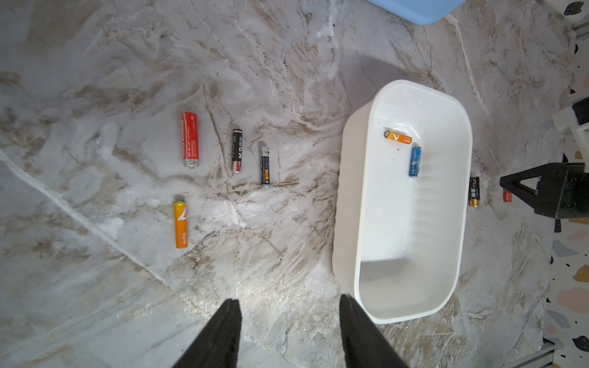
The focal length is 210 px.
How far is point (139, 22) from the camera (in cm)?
18.7
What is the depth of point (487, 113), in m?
0.376
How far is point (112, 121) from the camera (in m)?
0.184
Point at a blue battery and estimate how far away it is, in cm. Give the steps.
Pixel: (415, 162)
Endpoints: (413, 177), (417, 146)
Size in pixels = √((417 - 413)² + (177 - 146)²) = 31 px
Real size ≈ 4.3 cm
Distance from the camera = focal length · real size / size in pixels = 210 · 4.3 / 31 = 29.1 cm
